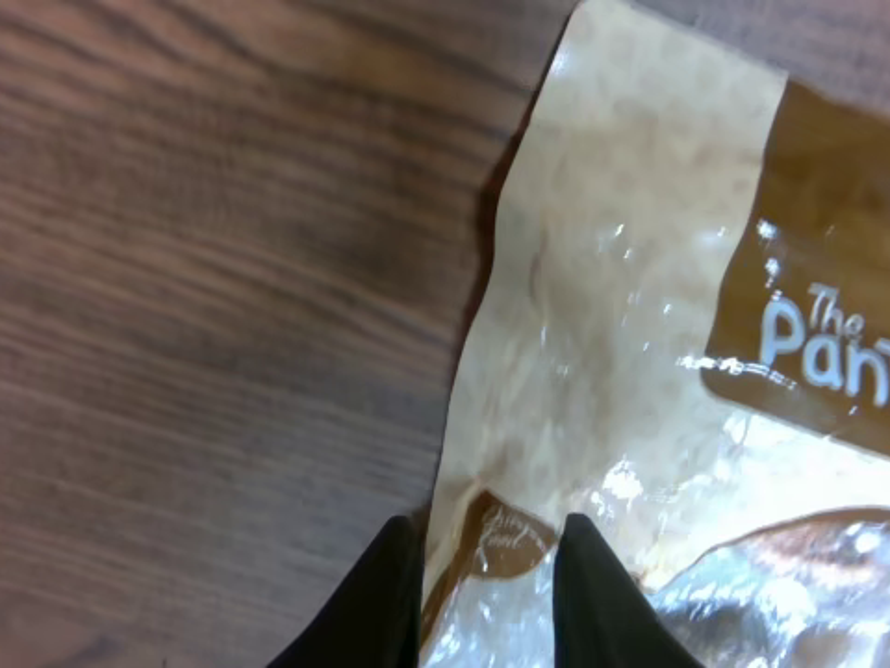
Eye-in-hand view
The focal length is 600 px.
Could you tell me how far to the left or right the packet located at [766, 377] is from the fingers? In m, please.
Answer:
right 0.051
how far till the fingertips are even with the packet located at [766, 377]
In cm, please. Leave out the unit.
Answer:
2.2
